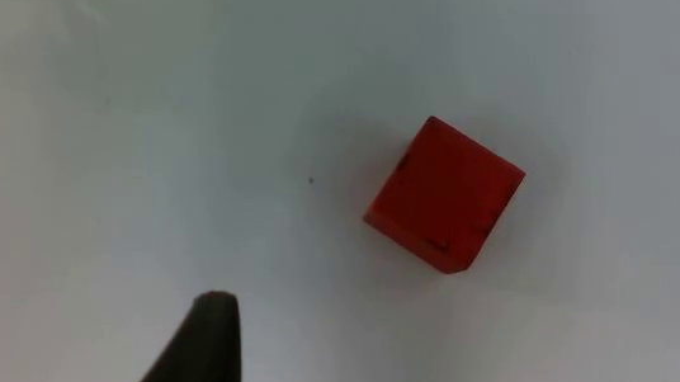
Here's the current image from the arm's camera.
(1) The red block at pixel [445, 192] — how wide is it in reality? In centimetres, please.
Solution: 4.8 cm
